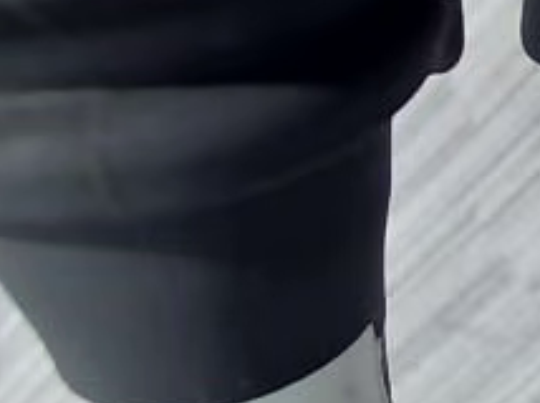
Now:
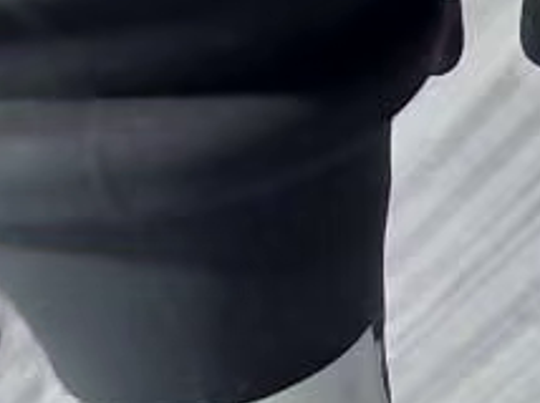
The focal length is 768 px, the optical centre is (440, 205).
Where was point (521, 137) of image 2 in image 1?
[451, 150]
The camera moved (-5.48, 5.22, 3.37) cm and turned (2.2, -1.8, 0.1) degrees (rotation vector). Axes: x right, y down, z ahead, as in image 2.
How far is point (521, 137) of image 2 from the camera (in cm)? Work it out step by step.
In image 1: (451, 150)
Lens distortion: small
Corrected for the turn = (451, 150) rotated by (-2.2, 1.8, -0.1) degrees = (475, 179)
Parallax in x = 475 - 521 = -46 px
Pixels from centre = 475 - 440 = 35 px
Depth = (focal length * move right - pixels from centre * move ahead) / parallax = (768 * (-5.48) - 35 * 3.37) / (-46) = (-4208.64 - 117.95) / (-46) = -4326.59 / (-46) = 94.1 cm
